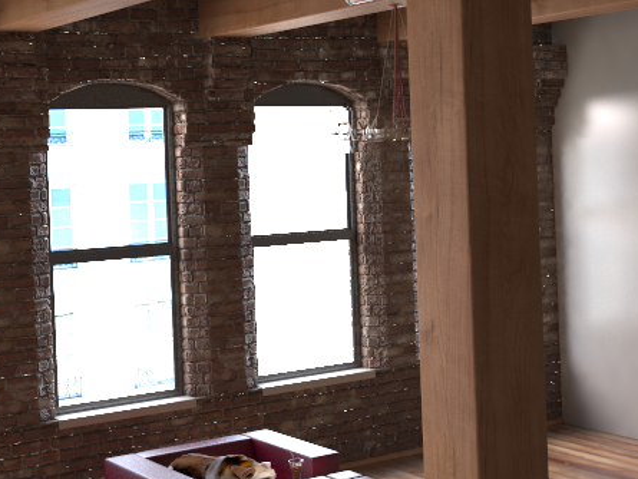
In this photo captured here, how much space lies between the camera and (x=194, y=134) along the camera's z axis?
868cm

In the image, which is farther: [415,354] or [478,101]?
[415,354]

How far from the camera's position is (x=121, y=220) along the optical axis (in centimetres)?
866

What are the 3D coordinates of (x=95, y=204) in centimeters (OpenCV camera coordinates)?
(-148, -24, 857)

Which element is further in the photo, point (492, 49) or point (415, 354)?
point (415, 354)

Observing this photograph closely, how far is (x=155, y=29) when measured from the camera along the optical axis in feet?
27.8

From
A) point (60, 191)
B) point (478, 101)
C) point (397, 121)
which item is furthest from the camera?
point (60, 191)

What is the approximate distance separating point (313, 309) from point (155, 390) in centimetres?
134

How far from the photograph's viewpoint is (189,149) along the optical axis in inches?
344

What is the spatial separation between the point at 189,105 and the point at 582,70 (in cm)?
333

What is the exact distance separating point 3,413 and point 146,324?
1138 mm

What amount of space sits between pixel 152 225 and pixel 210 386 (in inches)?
45.9

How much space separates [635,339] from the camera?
9.76 meters

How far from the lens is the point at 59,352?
8454 mm

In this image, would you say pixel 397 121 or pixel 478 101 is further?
pixel 397 121

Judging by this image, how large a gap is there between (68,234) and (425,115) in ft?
15.9

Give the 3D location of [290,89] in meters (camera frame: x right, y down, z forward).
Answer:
(-0.21, -1.09, 9.26)

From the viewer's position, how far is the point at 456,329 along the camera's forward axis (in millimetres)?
4006

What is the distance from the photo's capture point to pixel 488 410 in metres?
3.98

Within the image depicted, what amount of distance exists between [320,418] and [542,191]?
270cm

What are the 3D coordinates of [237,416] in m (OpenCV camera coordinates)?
(-0.56, 1.22, 8.97)

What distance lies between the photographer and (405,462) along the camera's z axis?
31.2ft

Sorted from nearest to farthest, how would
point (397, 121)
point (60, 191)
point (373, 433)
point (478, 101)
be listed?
point (478, 101) < point (397, 121) < point (60, 191) < point (373, 433)
